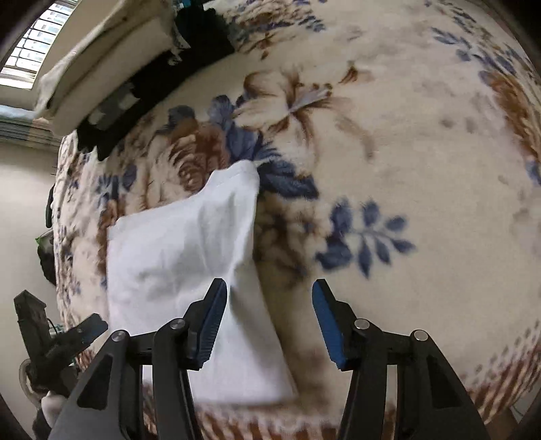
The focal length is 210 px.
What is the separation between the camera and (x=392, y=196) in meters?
0.12

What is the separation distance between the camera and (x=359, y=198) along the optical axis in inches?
5.33

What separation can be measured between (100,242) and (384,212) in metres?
0.39

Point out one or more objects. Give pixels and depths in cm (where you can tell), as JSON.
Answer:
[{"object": "small white garment", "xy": [176, 257], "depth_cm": 15.7}, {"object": "window", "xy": [34, 40]}, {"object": "pale floor", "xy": [20, 202]}, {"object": "floral fleece blanket", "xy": [388, 152], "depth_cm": 12.7}]

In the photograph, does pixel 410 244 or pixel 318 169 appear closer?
pixel 410 244

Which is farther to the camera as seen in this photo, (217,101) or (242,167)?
(217,101)

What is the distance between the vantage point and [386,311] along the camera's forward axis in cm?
12.0

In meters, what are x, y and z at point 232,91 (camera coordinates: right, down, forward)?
(-0.039, -0.149, 0.191)

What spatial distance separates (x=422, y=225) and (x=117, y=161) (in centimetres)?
40.1

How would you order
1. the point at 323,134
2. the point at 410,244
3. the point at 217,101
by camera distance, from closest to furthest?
the point at 410,244 < the point at 323,134 < the point at 217,101

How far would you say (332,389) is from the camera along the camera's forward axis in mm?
126

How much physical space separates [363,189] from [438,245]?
70mm

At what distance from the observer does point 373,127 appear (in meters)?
0.13

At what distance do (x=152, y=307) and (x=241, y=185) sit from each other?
142 millimetres

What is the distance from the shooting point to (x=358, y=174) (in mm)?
136

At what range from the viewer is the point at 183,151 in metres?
0.21

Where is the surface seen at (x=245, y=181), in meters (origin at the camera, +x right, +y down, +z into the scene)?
(-0.016, -0.032, 0.149)

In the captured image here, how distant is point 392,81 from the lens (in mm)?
124
